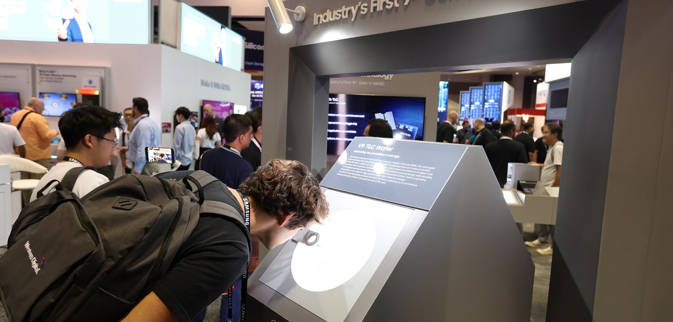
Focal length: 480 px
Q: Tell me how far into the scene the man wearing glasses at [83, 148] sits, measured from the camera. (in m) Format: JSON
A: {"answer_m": 2.4}
